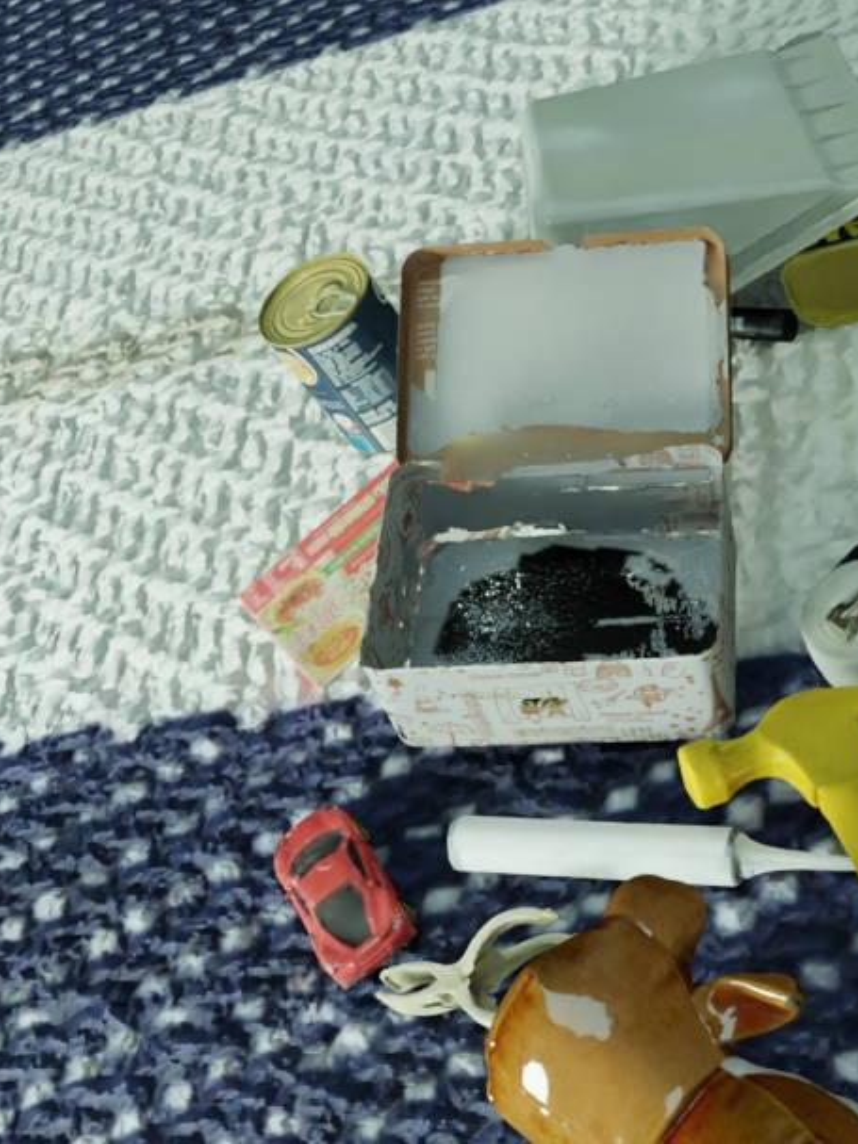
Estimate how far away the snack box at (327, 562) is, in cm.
96.9
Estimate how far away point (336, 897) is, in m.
0.843
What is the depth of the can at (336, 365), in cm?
107.1
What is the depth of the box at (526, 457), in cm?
88.7
